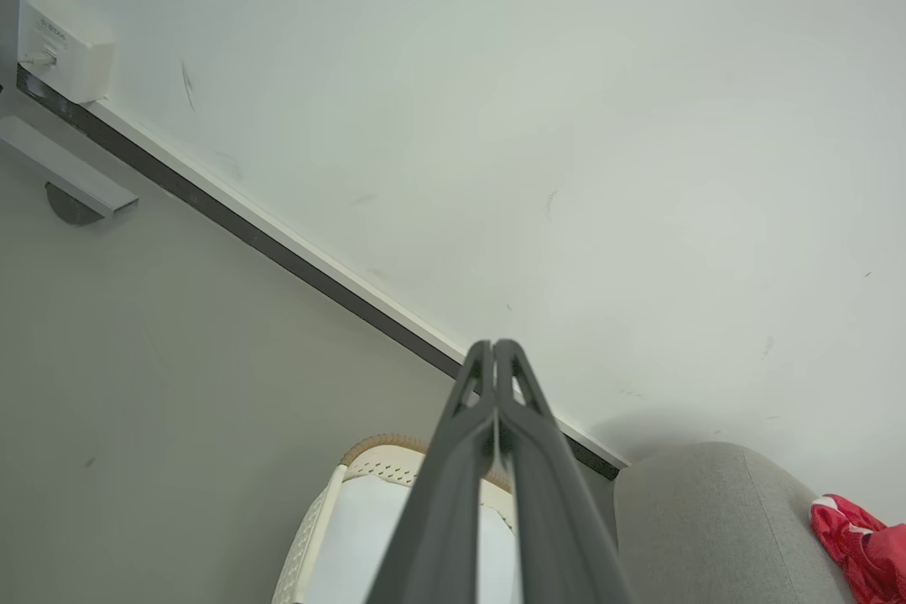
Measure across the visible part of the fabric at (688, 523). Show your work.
True span: about 26.4 cm
Endpoints: (617, 523), (808, 523)
Span in the image = 808 - 617 = 191 px
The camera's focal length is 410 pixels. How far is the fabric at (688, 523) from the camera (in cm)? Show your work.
Depth = focal length * true span / span in the image = 410 * 26.4 / 191 = 56.7 cm
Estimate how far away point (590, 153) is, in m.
0.526
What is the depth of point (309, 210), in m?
0.629
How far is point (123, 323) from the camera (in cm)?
48.3
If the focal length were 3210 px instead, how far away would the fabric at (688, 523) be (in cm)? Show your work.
Depth = focal length * true span / span in the image = 3210 * 26.4 / 191 = 443.7 cm
